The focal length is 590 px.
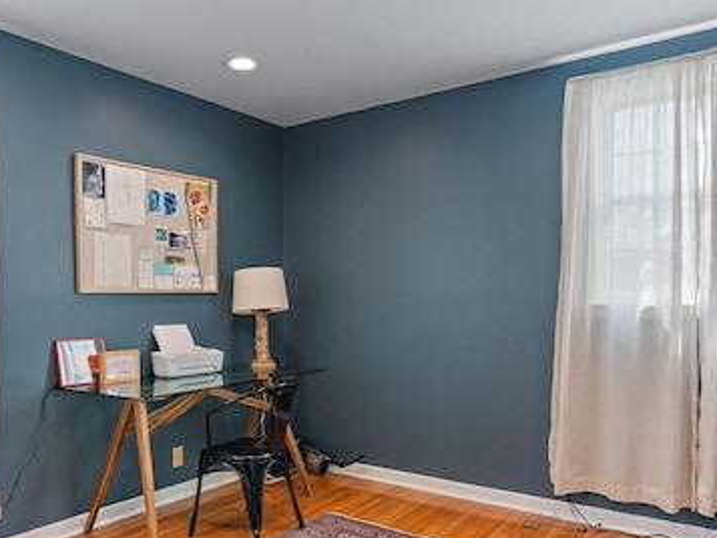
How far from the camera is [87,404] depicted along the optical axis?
3069 millimetres

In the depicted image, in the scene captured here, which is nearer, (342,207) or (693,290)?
(693,290)

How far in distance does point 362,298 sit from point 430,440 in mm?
1027

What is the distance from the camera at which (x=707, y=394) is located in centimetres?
263

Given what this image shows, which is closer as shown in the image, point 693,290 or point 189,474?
point 693,290

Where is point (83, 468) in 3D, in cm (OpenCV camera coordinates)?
(-143, 104, 302)

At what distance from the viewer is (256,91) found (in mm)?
3650

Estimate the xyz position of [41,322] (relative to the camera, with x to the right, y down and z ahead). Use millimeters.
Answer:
(-1538, 265, 2882)

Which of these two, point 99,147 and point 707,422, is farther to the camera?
point 99,147

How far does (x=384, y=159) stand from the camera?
390 centimetres

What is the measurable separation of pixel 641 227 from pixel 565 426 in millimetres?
1060

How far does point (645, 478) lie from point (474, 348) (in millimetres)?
1119

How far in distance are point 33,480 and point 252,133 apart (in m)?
2.50

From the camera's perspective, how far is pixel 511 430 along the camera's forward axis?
330cm

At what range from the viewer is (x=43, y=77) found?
9.73ft

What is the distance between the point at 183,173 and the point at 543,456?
2.63 metres

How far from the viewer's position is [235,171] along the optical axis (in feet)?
13.1

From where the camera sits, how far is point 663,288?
281 centimetres

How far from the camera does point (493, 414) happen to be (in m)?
3.37

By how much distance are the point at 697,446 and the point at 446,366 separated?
139 centimetres

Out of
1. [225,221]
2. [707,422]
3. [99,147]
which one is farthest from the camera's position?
[225,221]

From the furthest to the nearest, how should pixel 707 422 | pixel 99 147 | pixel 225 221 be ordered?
pixel 225 221 > pixel 99 147 > pixel 707 422

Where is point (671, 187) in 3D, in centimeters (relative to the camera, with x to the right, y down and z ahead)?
(147, -37, 282)
